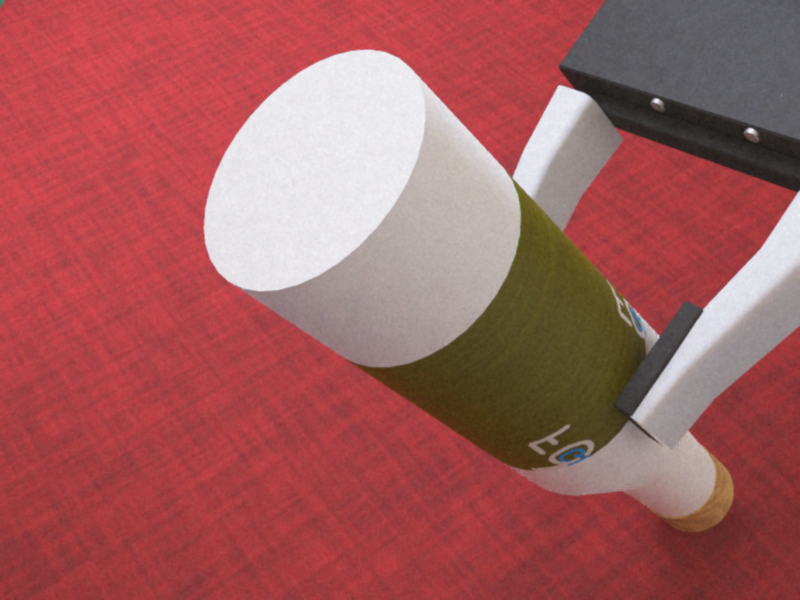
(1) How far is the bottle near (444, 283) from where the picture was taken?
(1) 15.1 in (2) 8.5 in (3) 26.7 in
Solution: 2
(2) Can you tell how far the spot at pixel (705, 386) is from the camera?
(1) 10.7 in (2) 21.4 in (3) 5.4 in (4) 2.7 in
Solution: 1
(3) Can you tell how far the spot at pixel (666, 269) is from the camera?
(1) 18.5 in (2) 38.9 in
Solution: 1
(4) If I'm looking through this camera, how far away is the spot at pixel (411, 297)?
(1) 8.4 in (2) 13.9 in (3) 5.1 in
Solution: 1
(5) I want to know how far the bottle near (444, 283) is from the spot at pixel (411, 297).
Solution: 0.3 in.
